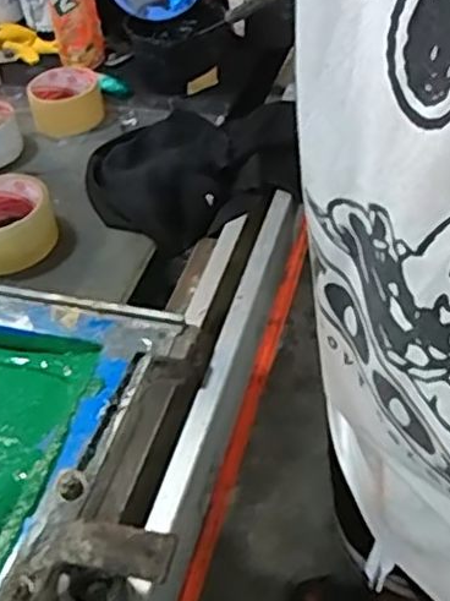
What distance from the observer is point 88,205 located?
731mm

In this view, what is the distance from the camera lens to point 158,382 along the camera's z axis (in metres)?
0.53

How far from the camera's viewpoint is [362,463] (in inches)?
21.72

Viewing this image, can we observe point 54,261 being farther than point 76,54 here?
No

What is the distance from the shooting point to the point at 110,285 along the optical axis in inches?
25.83

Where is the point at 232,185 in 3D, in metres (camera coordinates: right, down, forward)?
(0.008, -0.115, 0.694)

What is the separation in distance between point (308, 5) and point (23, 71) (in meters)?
0.76

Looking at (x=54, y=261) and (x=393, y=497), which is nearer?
(x=393, y=497)

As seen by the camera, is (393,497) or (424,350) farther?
(393,497)

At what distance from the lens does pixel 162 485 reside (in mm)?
482

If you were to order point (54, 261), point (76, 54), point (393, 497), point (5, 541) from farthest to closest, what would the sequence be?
1. point (76, 54)
2. point (54, 261)
3. point (393, 497)
4. point (5, 541)

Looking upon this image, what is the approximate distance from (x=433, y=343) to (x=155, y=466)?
0.25 metres

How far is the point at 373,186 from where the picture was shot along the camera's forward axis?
1.008ft

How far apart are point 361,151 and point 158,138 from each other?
1.555 ft

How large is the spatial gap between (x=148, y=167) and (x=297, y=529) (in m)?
0.92

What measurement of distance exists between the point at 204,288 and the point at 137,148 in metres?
0.22

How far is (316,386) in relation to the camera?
1616 mm

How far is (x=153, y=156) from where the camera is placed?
73.7cm

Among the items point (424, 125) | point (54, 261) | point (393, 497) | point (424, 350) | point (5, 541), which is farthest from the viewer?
point (54, 261)

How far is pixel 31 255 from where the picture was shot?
0.68 meters

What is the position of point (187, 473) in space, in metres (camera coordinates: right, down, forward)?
(-0.025, 0.106, 0.485)

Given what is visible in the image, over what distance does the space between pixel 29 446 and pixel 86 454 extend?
0.06m

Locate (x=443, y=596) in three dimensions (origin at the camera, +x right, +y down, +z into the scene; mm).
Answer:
(139, 184, 506)
